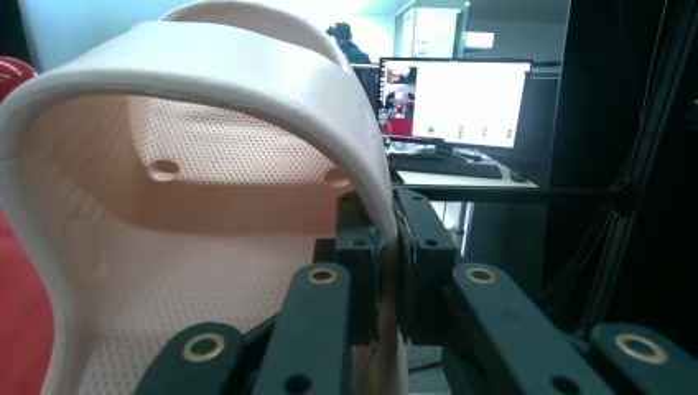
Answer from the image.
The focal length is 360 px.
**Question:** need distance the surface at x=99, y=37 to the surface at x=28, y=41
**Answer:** 23 cm.

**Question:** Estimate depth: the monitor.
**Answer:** 151 cm.

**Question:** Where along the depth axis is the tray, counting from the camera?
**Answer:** No tray in this image.

